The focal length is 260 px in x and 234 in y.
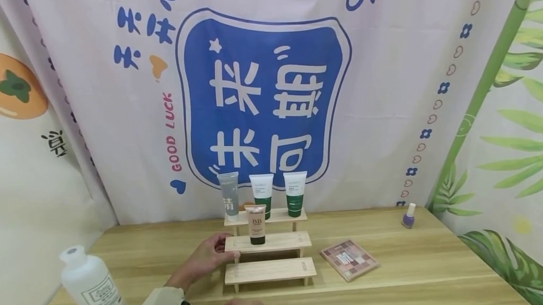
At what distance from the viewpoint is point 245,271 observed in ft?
1.797

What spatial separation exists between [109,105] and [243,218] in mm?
435

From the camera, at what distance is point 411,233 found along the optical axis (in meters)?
0.708

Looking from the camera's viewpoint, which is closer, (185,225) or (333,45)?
(333,45)

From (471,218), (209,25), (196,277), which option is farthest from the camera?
(471,218)

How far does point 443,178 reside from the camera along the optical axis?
768mm

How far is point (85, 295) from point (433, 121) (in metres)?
0.886

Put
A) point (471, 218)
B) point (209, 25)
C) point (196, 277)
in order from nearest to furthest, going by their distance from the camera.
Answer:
point (196, 277)
point (209, 25)
point (471, 218)

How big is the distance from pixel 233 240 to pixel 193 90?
1.313 ft

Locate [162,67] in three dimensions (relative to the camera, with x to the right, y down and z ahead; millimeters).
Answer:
(-242, -208, 579)

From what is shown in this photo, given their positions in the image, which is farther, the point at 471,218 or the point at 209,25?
the point at 471,218

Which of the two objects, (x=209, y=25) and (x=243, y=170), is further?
(x=243, y=170)

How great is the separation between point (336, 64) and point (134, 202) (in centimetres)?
69.4

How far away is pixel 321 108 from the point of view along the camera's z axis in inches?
26.02

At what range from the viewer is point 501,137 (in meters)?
0.587

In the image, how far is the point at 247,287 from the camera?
0.553 m

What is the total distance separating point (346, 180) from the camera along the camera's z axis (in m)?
0.771

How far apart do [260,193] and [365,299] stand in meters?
0.328

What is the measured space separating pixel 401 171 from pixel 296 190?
0.393 metres

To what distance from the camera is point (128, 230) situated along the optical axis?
0.761 m

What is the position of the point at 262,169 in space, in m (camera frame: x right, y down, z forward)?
(-0.026, 0.054, 0.717)

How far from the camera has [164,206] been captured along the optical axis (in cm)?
76.5

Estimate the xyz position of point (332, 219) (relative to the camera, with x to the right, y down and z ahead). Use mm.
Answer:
(186, 231, 769)
